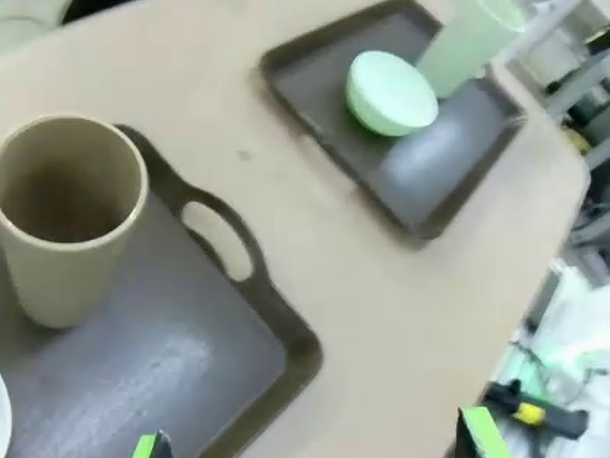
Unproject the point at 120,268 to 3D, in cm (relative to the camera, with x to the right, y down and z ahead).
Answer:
(-15.3, 3.3, 42.3)

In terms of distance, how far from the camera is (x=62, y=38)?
0.489 metres

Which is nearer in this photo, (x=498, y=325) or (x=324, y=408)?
(x=324, y=408)

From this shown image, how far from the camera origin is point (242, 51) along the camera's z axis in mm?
615

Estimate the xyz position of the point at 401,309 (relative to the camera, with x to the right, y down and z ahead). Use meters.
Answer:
(0.109, 0.090, 0.584)

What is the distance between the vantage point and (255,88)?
23.79 inches

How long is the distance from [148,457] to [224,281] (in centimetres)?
36.6

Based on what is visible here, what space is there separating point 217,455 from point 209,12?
51.5cm

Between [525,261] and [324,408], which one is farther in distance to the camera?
[525,261]

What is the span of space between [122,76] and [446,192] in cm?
41.5

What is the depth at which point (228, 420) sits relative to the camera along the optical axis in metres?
0.415

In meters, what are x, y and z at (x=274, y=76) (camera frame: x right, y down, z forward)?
(-0.035, -0.177, 0.598)

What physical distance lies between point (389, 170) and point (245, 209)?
20.1 cm

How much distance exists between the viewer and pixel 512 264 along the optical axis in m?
0.713

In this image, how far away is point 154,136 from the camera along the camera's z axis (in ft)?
1.647

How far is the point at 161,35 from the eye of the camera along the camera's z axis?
1.858 ft

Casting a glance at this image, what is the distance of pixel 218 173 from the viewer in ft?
1.725

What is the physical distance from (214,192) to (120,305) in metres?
0.153

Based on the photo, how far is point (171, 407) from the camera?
1.293 feet

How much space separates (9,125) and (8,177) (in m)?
0.191
